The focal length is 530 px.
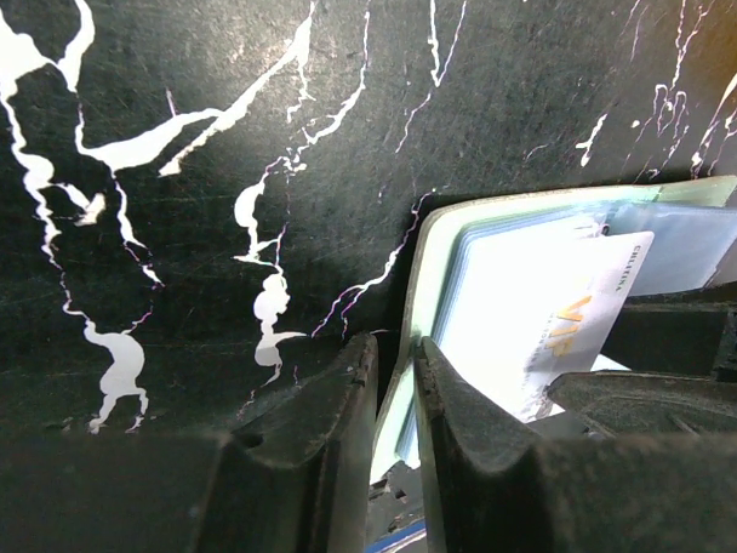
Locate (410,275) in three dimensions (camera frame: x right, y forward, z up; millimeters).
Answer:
(11, 139, 0)

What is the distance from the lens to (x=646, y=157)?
16.9 centimetres

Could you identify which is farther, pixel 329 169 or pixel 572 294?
pixel 572 294

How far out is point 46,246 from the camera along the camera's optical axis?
0.091 metres

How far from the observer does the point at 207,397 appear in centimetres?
13.1

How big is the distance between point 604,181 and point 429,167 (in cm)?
7.4

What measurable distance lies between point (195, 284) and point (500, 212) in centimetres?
8.0

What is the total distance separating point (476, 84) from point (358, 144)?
1.24 inches

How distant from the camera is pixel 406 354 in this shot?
0.500 ft

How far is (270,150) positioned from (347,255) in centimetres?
3.5

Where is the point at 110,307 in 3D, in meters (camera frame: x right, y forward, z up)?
(-0.050, 0.104, -0.006)

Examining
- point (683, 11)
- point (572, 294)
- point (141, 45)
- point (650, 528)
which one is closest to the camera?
point (650, 528)

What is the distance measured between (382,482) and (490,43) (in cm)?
17.0

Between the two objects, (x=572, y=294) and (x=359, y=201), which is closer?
(x=359, y=201)

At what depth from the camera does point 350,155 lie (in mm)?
111

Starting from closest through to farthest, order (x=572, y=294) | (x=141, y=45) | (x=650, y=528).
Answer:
(x=650, y=528) < (x=141, y=45) < (x=572, y=294)

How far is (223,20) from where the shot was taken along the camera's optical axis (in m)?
0.084

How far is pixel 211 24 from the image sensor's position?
3.30 inches

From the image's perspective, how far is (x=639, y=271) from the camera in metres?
0.173

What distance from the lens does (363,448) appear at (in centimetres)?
10.4

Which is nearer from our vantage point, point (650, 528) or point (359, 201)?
point (650, 528)

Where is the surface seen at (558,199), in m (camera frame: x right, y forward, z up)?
(0.056, 0.152, 0.023)

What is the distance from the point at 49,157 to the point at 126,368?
0.160 feet
